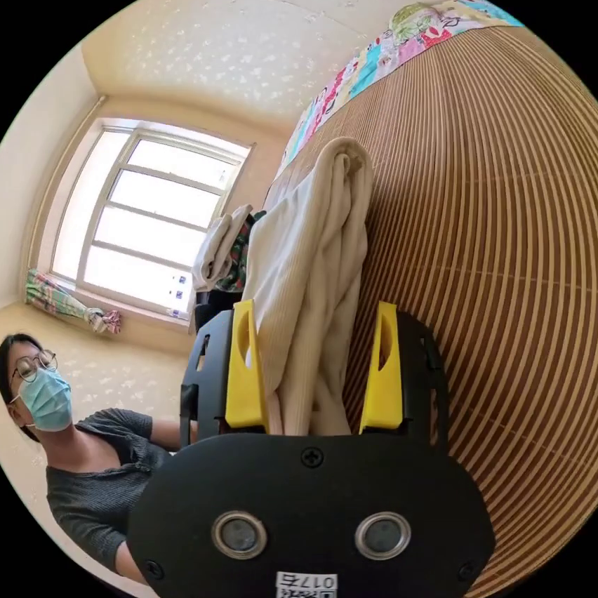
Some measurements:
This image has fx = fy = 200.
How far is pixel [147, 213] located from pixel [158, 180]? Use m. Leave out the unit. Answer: 0.36
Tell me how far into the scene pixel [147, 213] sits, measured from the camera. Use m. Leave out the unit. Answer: 1.53
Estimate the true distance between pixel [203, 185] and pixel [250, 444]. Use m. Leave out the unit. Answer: 2.19
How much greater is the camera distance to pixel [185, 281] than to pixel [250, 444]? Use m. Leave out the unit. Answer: 1.68
